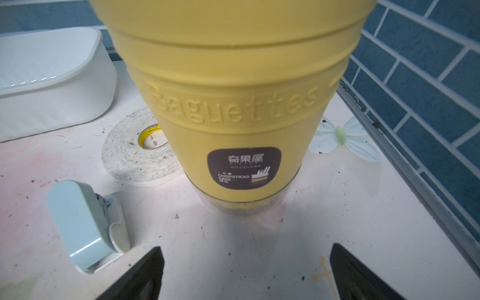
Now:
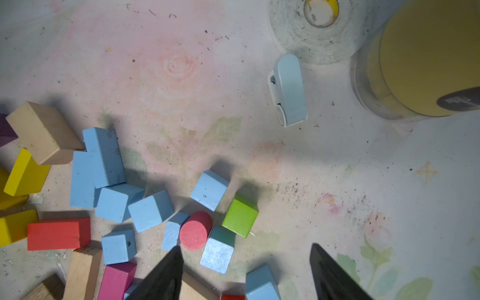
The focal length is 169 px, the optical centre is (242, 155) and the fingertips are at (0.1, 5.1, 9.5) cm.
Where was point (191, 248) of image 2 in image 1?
out of view
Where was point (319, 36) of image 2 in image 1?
[152, 156]
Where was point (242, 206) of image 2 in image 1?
out of view
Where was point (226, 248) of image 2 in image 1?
out of view
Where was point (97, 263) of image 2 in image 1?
out of view
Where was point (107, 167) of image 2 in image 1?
out of view
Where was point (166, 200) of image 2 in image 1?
out of view
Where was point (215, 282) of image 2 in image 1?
out of view
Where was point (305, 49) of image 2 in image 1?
[136, 170]
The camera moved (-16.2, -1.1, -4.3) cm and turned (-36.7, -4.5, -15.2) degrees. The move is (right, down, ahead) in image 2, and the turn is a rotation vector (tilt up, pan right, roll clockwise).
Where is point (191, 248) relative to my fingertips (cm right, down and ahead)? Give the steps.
Same point in image 1: out of view, so can't triangulate
Depth by eye ~ 18.1 cm
Right of the camera ~ -5.4 cm
Down from the camera ~ 9.3 cm
From the fingertips = (right, down, depth) - fingertips = (-5.4, 9.3, 18.1) - (0.1, 5.1, 9.5) = (-5.5, 4.2, 8.6) cm
Between the fingers? no
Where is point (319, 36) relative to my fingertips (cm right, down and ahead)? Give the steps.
Same point in image 1: (152, 156)
Lens distortion: small
Without the rotation = (152, 156) rotated by (36.7, 4.5, 15.2) degrees = (166, 3)
Shift in x = 166 - 319 = -153 px
Pixels from centre = 166 - 242 = -76 px
Depth = (focal length * move right - pixels from centre * move ahead) / shift = (169 * (-16.2) - (-76) * (-4.3)) / (-153) = (-2737.8 - 326.8) / (-153) = -3064.6 / (-153) = 20.0 cm
Right of the camera ~ 9.2 cm
Down from the camera ~ -13.1 cm
From the fingertips = (right, down, depth) - fingertips = (9.2, -13.1, 20.0) - (0.1, 5.1, 9.5) = (9.1, -18.2, 10.5) cm
Between the fingers? no
